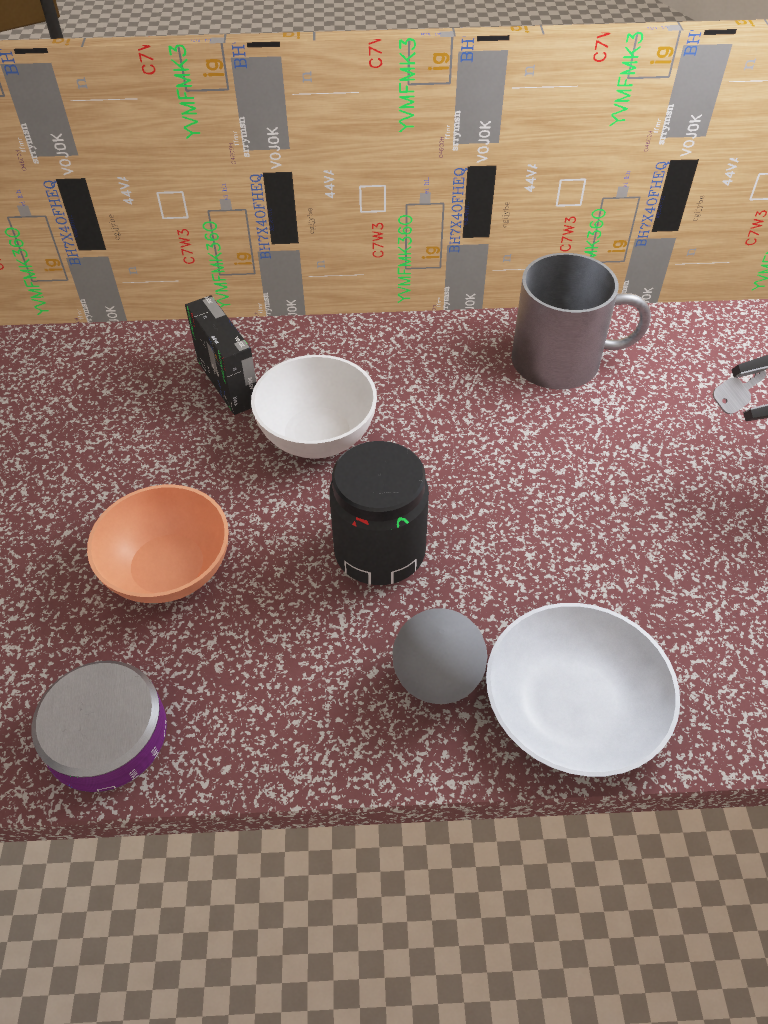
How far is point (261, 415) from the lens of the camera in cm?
78.4

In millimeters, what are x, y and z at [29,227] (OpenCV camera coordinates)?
(-425, -341, 1071)

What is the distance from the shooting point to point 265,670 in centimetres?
66.1

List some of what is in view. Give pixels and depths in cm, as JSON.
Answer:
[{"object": "box", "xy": [222, 353], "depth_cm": 77.2}, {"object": "bowl", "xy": [158, 543], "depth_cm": 72.9}]

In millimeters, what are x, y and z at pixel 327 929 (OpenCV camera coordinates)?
(-87, 642, 1373)

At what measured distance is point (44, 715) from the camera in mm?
602

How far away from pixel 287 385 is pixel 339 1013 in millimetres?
978

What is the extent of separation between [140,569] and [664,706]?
0.410 m

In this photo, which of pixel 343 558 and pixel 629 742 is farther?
pixel 343 558

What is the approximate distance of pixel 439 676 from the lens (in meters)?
0.598

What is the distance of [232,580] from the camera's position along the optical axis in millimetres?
711

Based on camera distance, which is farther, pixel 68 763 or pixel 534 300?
pixel 534 300

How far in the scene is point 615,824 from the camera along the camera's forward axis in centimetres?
147.0

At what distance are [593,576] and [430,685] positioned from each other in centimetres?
18.6

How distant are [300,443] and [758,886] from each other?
114.0 cm

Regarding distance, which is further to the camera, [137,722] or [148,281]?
[148,281]

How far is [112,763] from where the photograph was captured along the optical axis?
1.909 feet

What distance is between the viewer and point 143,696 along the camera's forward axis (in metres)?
0.610
